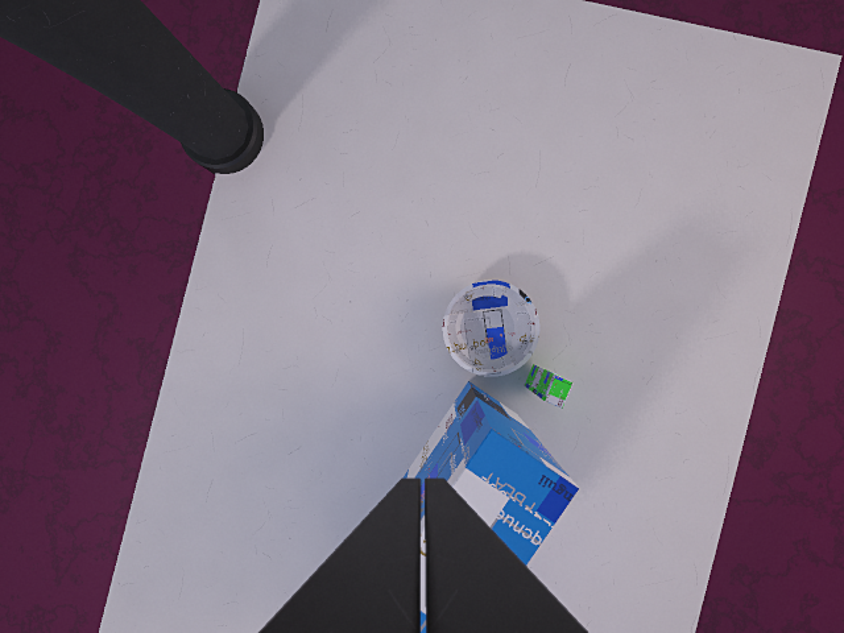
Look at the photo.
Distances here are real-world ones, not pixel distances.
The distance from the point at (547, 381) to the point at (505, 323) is 9 cm.
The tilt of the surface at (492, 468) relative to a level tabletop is 0 degrees.
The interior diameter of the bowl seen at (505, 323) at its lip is 9 cm.
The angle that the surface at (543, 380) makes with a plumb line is 0 degrees.
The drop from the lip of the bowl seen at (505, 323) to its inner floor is 3 cm.
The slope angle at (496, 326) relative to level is 0 degrees.
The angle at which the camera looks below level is 87 degrees.
